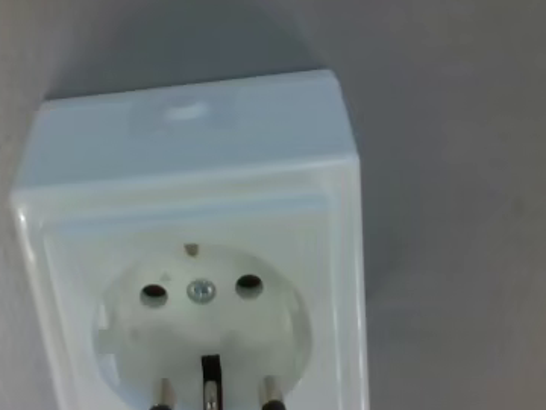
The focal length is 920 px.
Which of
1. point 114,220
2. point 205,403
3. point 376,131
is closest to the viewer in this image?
point 114,220

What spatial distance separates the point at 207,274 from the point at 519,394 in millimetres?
99

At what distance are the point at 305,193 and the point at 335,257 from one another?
0.013 meters

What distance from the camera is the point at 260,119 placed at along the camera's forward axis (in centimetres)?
17.4

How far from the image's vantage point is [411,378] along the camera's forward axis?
0.232 m

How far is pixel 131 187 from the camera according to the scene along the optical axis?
15.5 cm

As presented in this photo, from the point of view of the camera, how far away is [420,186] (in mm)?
208

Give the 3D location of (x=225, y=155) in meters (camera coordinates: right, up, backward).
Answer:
(-0.008, 0.008, -0.160)

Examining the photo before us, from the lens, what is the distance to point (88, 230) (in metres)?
0.155

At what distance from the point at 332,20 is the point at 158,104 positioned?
0.038 meters

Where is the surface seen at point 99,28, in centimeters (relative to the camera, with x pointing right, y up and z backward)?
(-3.5, 3.5, -18.9)

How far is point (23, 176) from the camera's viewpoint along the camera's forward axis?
0.161 m

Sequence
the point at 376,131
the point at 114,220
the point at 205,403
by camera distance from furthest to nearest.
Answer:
the point at 376,131
the point at 205,403
the point at 114,220

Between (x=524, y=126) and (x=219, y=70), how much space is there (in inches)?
2.54

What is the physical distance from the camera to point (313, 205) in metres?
0.157

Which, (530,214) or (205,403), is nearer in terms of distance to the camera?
(205,403)

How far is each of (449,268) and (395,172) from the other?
2.8 centimetres

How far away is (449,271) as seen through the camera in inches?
8.60

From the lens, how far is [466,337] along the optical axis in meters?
0.227

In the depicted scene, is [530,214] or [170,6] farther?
[530,214]

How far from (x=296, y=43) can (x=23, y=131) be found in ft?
0.195

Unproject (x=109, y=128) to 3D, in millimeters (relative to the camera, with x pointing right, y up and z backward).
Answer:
(-31, 14, -177)
